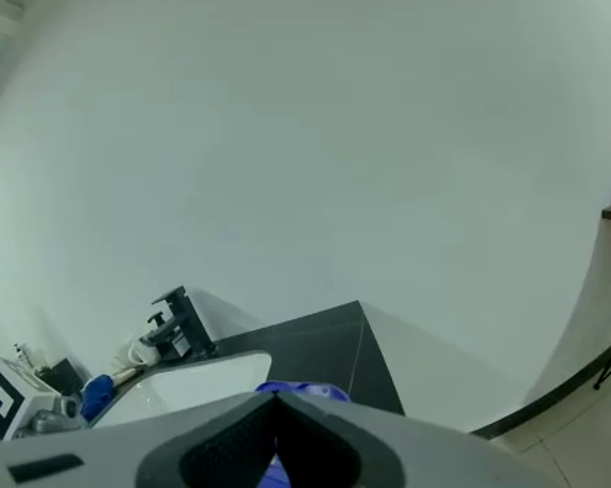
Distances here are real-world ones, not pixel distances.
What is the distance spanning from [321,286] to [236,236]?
22.0cm

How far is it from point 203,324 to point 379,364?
1.490 ft

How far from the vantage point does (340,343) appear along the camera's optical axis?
0.343 m

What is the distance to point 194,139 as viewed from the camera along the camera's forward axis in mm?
459

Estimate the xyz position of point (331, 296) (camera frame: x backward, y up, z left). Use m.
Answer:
(-0.487, -0.117, -0.061)

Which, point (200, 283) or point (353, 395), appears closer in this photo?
point (353, 395)

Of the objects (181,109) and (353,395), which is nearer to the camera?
(353,395)

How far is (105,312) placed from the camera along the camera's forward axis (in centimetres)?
52.3

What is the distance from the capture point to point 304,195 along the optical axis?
0.468 metres

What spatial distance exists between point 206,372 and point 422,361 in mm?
542

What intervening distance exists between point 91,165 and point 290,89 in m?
0.588

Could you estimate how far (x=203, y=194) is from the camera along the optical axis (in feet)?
1.550

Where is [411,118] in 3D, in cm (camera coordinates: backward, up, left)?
(-44.2, 27.3, -22.9)

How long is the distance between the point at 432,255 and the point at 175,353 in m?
0.672

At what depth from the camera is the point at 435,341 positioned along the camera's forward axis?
1.589 feet

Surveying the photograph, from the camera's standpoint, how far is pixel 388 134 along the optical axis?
17.64 inches

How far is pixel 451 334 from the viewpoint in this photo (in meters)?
0.482

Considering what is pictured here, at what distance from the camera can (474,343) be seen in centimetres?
48.0

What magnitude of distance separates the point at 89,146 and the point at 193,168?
0.389 m

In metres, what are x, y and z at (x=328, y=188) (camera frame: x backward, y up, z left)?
(-0.464, 0.115, -0.049)
